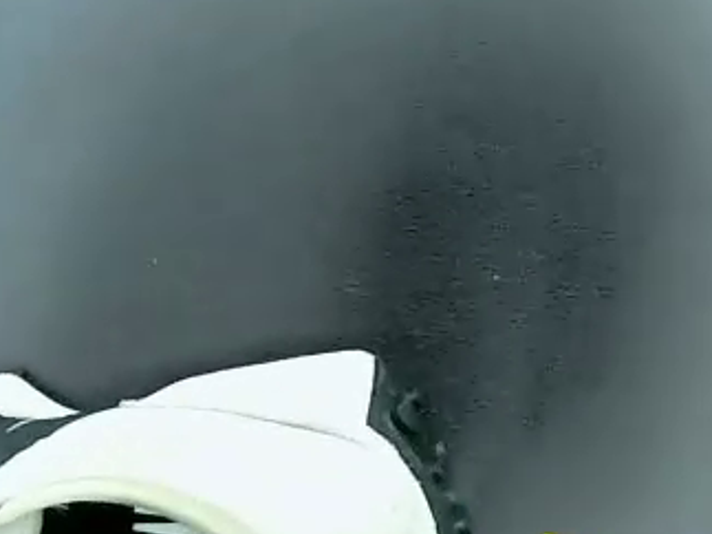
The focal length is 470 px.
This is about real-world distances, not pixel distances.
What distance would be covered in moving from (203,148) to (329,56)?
0.186ft

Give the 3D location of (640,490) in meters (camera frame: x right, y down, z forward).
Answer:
(0.110, 0.082, 0.140)

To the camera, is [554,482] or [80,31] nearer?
[554,482]

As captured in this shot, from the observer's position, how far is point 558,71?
0.517ft

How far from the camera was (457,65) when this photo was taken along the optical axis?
16.0 centimetres

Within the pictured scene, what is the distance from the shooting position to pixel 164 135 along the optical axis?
0.543 ft

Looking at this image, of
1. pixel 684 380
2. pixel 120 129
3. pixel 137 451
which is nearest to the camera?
pixel 137 451

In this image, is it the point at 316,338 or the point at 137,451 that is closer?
the point at 137,451

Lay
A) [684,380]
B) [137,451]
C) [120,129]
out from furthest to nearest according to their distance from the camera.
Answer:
[120,129] > [684,380] > [137,451]

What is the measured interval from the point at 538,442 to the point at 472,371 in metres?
0.036

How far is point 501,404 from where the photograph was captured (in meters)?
0.148

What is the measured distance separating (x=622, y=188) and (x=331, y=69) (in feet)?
0.376

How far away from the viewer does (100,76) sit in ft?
0.562

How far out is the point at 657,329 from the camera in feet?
0.478

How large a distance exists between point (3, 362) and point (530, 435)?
22.4cm

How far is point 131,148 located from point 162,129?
1.5 cm

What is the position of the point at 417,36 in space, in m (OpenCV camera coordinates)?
(0.021, -0.089, 0.162)

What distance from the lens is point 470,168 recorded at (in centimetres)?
15.6

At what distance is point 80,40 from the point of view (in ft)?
0.574

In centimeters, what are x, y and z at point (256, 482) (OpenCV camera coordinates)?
(-1.7, 3.4, 6.9)

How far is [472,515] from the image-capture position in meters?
0.145

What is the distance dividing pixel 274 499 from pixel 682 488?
0.169m

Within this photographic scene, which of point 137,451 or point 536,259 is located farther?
point 536,259
